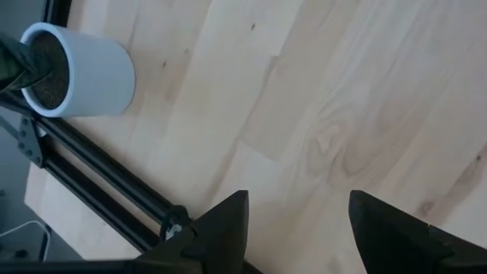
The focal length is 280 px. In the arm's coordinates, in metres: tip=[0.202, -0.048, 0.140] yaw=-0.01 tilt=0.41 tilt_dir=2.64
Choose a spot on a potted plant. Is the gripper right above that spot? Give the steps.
Potted plant: at (69, 68)
Spot straight below the gripper: (348, 152)
Gap right in the picture ≈ -0.264 m
Gap up in the picture ≈ 0.080 m
Picture right, in the arm's axes = (cos(yaw), sin(yaw)) = (cos(-0.01), sin(-0.01)) = (1.000, -0.010)
Picture up, in the arm's axes = (-sin(yaw), cos(yaw)) = (0.010, 1.000)
Move = gap right × picture right + gap up × picture up = -0.264 × (1.000, -0.010) + 0.080 × (0.010, 1.000) = (-0.263, 0.083) m
Target = tip + move = (0.202, -0.048) + (-0.263, 0.083) = (-0.061, 0.035) m
Distance to move = √((-0.263)² + 0.083²) = 0.276 m
Lined up (within 0.02 m)? 0.276 ≥ 0.02, so no
